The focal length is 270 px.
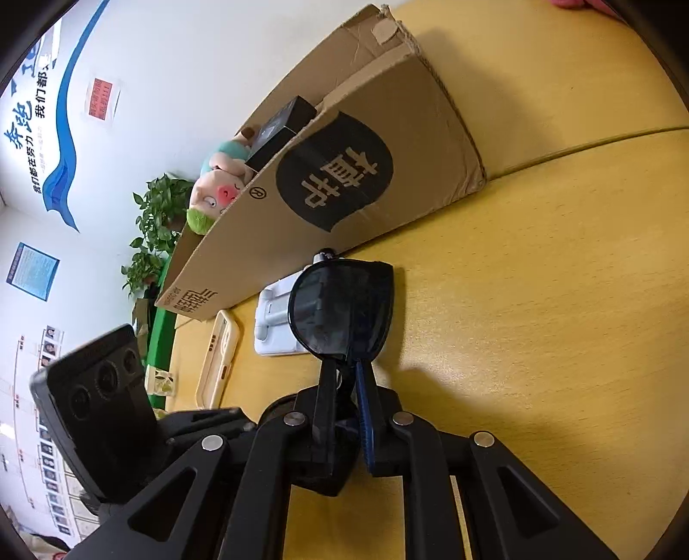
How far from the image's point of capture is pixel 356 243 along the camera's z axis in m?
0.182

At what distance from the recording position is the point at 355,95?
8.6cm

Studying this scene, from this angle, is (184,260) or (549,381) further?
(184,260)

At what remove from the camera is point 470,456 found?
2.37 inches

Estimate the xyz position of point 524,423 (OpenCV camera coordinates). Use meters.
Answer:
(0.078, 0.054, 0.082)

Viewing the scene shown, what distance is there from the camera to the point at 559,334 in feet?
0.271

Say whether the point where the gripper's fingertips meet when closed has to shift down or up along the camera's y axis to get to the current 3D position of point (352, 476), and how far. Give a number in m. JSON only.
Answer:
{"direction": "down", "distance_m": 0.071}

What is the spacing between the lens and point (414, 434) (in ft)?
0.228

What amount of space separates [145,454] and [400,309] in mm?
184

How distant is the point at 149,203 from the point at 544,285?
148.1 cm

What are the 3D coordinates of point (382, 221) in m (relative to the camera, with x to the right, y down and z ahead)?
(0.026, -0.047, 0.159)

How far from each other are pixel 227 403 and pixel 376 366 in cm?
21.7

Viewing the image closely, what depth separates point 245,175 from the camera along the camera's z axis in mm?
410

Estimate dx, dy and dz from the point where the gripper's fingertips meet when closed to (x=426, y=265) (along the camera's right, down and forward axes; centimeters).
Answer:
(4.8, -5.4, 1.5)

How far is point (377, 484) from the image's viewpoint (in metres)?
0.119

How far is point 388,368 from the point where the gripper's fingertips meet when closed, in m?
0.029

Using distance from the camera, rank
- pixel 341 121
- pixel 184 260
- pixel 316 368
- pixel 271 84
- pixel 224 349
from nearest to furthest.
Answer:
1. pixel 341 121
2. pixel 316 368
3. pixel 224 349
4. pixel 184 260
5. pixel 271 84

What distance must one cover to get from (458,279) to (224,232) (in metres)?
0.158

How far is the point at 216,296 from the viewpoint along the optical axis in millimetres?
290

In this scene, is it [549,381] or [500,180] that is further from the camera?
[500,180]

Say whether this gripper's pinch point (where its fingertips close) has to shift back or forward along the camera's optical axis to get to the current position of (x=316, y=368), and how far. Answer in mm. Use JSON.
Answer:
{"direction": "forward", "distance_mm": 54}

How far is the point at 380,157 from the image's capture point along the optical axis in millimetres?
115

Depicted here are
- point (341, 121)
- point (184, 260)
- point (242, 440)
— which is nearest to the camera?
point (242, 440)

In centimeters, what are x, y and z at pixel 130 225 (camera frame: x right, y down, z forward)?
(-154.3, -52.3, 143.0)

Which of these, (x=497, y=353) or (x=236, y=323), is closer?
(x=497, y=353)

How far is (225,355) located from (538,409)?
300 millimetres

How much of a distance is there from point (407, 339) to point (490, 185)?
0.102 meters
